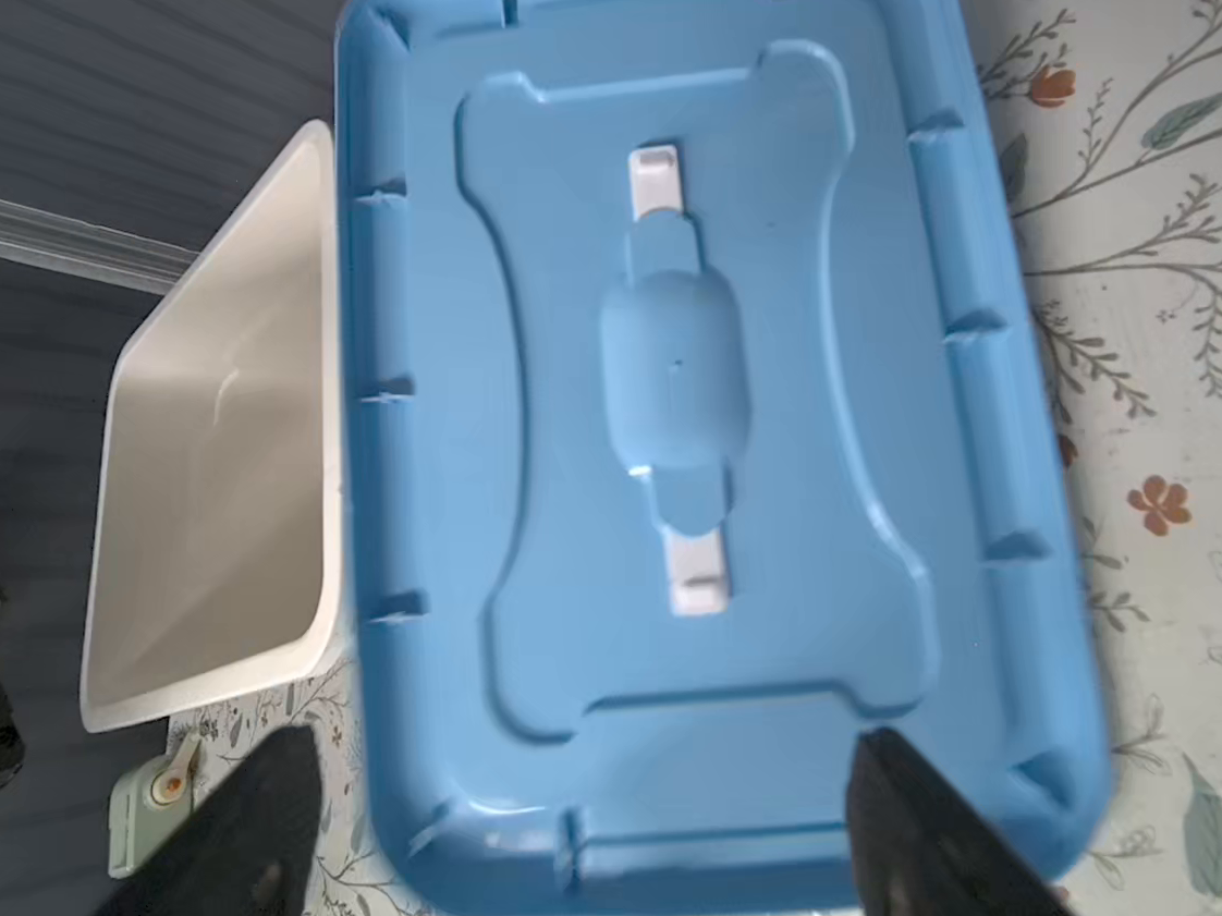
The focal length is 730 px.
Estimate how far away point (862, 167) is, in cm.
24.5
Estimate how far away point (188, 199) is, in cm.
80.6
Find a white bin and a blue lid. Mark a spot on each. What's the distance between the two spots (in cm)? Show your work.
White bin: pixel (212, 601), depth ≈ 51.5 cm
Blue lid: pixel (771, 438), depth ≈ 23.1 cm
Difference across the image ≈ 34.8 cm
Depth difference = 51.5 − 23.1 = 28.4 cm
Straight-line distance = √(difference across the image² + depth difference²) = √(34.8² + 28.4²) = 44.9 cm
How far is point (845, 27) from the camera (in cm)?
25.4
